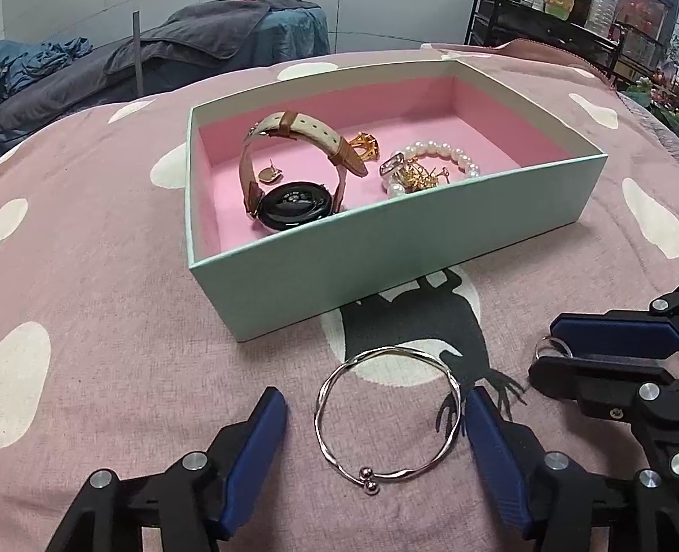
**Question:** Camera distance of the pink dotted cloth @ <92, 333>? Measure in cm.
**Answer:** About 13.0 centimeters from the camera.

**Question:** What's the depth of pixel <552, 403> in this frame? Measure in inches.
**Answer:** It's roughly 4.2 inches from the lens.

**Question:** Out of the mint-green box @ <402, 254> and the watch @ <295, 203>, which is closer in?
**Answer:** The mint-green box sits closer.

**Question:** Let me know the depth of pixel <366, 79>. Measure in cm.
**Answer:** Somewhere near 21.8 centimeters.

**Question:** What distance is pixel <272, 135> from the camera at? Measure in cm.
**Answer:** I'd estimate 14.0 centimeters.

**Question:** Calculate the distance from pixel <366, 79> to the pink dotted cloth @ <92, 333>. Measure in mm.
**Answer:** Roughly 228 millimeters.

